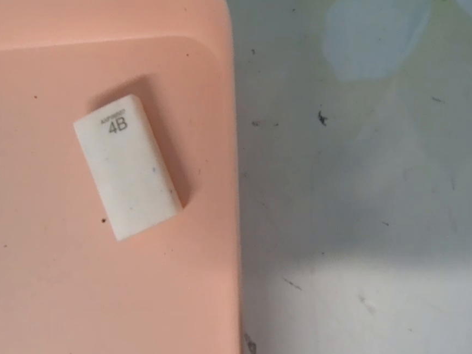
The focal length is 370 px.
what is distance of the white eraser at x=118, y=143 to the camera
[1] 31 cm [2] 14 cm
2
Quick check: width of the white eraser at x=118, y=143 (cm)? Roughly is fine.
3 cm.
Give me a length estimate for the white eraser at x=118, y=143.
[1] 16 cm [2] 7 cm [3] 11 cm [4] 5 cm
4
